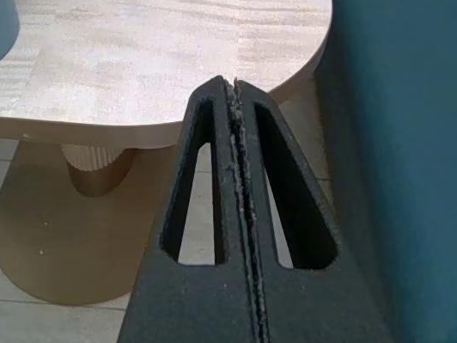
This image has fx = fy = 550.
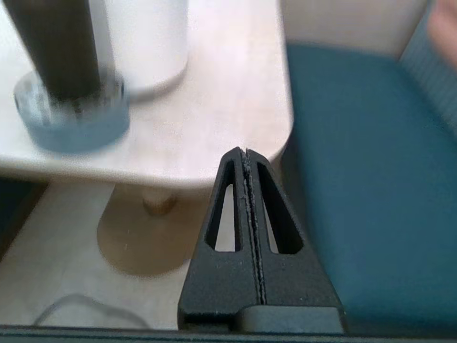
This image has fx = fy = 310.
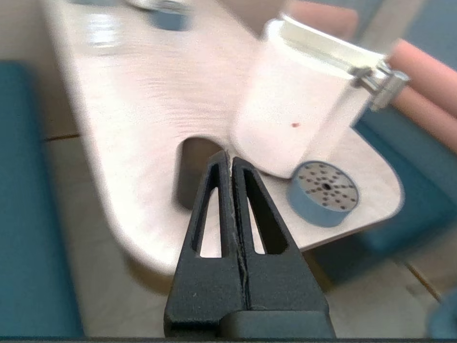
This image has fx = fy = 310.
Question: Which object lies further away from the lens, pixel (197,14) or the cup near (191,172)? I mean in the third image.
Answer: pixel (197,14)

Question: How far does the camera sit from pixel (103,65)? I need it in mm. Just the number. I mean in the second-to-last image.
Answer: 384

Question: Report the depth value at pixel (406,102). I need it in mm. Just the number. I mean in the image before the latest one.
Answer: 1083

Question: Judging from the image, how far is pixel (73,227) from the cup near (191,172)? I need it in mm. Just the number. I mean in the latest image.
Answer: 956

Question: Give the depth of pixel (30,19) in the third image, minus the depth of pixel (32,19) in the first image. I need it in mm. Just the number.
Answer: 726

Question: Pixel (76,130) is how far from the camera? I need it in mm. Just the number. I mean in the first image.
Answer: 320

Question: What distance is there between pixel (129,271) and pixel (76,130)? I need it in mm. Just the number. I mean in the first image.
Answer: 762

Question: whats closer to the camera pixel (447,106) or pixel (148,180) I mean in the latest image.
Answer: pixel (148,180)

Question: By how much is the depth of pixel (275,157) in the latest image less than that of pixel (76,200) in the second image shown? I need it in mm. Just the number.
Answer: 542

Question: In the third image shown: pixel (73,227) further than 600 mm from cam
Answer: Yes.

